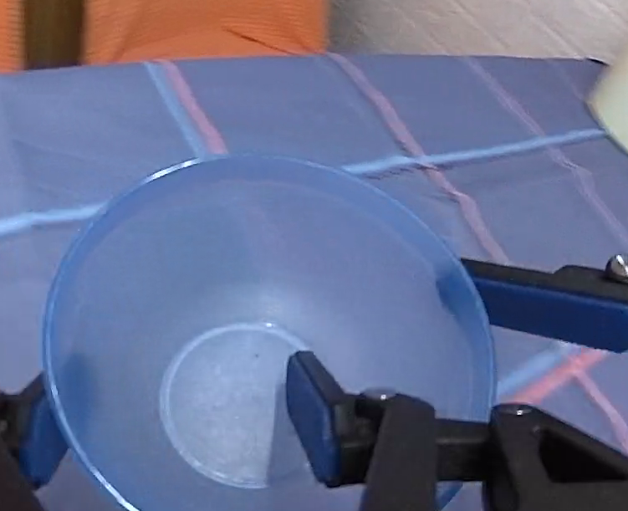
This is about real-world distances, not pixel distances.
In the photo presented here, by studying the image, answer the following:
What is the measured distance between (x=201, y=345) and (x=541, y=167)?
395 mm

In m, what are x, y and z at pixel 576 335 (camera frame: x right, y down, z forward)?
(0.065, 0.020, 0.142)

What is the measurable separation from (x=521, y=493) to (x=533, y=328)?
0.079 meters

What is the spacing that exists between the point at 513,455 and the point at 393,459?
1.8 cm

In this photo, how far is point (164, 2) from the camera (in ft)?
2.548

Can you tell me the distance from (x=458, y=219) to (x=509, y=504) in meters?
0.325

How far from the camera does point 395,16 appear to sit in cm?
97.6

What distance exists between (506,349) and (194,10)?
682mm

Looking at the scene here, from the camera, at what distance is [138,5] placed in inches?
29.58

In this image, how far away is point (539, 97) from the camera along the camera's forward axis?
56.7 centimetres

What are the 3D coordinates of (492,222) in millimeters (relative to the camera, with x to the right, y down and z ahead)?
(119, -21, 402)

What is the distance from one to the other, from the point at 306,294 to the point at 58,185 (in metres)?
0.184

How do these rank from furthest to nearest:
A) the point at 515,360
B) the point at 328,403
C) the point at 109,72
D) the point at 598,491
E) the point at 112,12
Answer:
the point at 112,12 → the point at 109,72 → the point at 515,360 → the point at 328,403 → the point at 598,491

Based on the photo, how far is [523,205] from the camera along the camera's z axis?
0.430 m

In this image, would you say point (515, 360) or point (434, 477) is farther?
point (515, 360)

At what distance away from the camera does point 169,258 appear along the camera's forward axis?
0.482 feet

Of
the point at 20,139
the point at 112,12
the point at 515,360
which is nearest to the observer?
the point at 20,139

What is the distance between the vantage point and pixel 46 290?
0.821 feet

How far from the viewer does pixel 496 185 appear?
17.02 inches

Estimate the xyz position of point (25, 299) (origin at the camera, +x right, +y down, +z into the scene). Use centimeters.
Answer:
(-12.1, 2.0, 24.3)

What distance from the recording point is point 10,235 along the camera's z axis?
259 mm

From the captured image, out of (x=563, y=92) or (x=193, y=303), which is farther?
(x=563, y=92)

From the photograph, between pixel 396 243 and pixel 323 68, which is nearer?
pixel 396 243
